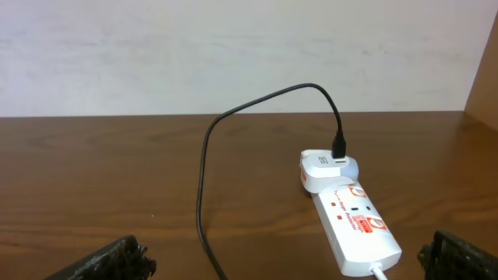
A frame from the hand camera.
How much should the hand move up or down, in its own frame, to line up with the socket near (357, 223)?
Down: 125 millimetres
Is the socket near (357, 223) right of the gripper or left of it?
Right
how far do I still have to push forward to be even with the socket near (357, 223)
~183 millimetres
